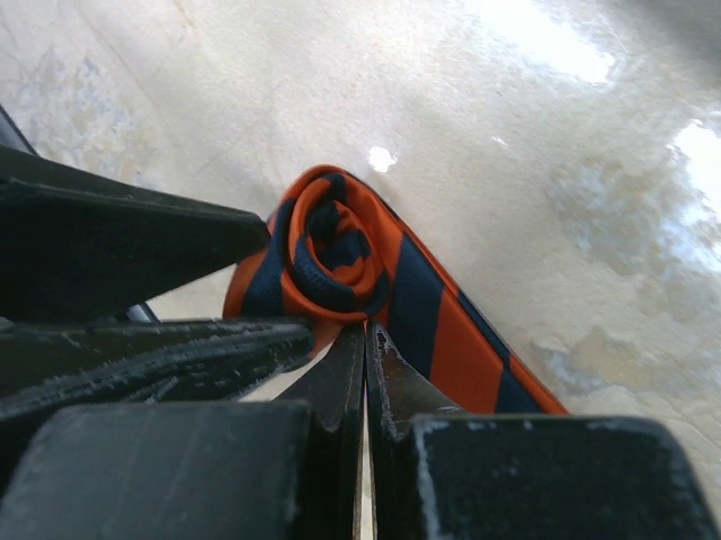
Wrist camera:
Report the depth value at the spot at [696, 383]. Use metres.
0.122
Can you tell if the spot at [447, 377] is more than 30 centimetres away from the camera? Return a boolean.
False
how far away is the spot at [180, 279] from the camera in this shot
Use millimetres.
139
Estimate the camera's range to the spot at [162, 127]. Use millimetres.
224
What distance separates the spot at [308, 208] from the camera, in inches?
5.5
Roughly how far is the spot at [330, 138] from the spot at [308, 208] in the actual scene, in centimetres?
4.7
